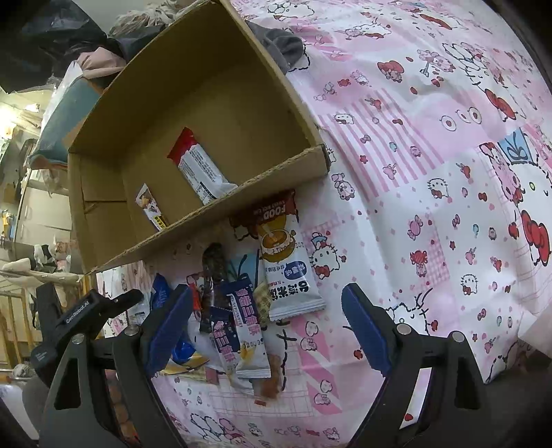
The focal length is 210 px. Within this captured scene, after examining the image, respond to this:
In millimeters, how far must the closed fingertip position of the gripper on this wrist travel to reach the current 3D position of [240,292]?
49

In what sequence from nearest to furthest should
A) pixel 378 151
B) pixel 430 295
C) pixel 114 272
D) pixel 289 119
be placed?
1. pixel 430 295
2. pixel 378 151
3. pixel 289 119
4. pixel 114 272

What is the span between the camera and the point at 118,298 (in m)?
0.182

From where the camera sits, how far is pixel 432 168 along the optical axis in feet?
0.422

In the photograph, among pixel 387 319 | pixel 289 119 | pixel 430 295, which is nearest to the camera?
pixel 387 319

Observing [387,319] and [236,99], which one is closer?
[387,319]

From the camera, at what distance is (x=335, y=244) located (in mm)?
166

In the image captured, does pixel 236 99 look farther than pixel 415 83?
Yes

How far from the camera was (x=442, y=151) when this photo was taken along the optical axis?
0.124 metres

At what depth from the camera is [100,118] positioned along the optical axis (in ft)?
0.578

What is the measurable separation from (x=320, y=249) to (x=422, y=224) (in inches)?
3.43

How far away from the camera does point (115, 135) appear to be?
221 mm

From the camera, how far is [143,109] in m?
0.207

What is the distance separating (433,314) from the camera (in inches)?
4.65

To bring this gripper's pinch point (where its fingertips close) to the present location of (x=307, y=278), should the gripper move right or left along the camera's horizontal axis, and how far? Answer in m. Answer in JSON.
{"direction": "right", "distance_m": 0.030}

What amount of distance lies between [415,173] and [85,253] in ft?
1.165

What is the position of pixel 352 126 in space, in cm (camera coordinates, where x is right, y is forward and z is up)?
(7.9, 17.0, 9.6)

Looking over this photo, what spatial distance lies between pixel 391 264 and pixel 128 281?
34.0cm

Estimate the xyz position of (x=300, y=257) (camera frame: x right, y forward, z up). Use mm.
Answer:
(25, 162, -22)

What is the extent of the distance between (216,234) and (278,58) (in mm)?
218

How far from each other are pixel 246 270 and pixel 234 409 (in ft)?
0.516

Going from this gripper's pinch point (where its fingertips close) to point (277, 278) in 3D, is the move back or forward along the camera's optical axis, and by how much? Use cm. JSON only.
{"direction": "forward", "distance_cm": 3.2}

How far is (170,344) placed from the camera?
0.252 feet

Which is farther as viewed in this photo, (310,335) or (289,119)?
(289,119)

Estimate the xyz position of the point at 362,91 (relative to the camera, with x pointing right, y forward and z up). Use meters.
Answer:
(0.096, 0.166, 0.139)

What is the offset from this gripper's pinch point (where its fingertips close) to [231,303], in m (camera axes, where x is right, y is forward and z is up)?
(-0.030, 0.034, -0.024)

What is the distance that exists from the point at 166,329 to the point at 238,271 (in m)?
0.127
